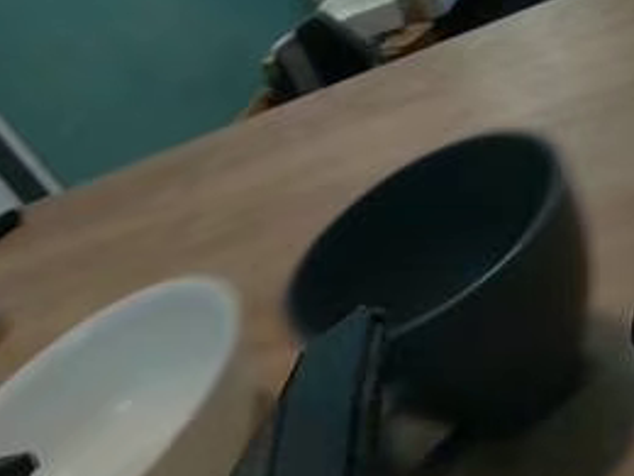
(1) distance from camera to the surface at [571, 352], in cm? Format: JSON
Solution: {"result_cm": 28.0}
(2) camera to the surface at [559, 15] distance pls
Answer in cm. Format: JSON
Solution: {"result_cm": 52.8}
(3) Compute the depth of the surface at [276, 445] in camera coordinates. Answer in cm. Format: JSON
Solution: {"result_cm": 8.0}
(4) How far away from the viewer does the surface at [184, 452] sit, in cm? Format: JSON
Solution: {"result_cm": 31.1}
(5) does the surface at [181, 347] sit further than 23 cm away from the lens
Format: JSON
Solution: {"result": true}
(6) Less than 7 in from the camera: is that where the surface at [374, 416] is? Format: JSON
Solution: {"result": true}
